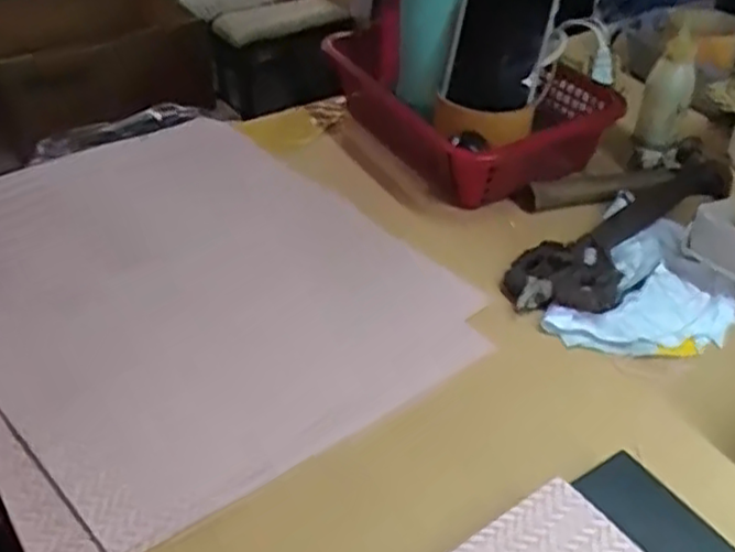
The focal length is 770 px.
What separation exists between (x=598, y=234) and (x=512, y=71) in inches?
6.04

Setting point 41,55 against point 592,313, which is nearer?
point 592,313

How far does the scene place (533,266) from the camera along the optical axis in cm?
57.3

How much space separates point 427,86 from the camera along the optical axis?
680 millimetres

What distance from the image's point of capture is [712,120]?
29.97 inches

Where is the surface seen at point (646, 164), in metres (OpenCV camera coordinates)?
(0.256, -0.102, 0.689)

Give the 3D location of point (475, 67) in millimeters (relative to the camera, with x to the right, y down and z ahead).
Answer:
(92, -176, 651)

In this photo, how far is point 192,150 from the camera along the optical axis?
749 mm

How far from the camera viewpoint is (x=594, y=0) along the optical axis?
1.526 metres

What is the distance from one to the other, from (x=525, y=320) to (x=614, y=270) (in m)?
0.079

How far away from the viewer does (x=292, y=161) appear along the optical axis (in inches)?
30.18

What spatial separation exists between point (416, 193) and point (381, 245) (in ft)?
0.218

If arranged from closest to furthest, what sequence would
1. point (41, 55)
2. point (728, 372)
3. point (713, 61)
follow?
point (728, 372), point (713, 61), point (41, 55)

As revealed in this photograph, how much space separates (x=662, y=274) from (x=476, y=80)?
225mm

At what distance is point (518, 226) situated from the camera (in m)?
0.674

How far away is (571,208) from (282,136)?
29.4 cm

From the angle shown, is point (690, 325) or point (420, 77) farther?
point (420, 77)

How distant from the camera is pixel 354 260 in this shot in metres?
0.793

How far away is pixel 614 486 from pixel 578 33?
0.608 m

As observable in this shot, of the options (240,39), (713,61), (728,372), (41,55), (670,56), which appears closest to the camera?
(728,372)

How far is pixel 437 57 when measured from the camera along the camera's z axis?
2.180 feet

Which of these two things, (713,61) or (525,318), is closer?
(525,318)

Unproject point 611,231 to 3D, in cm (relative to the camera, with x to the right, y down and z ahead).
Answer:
(20.0, -3.6, 61.6)
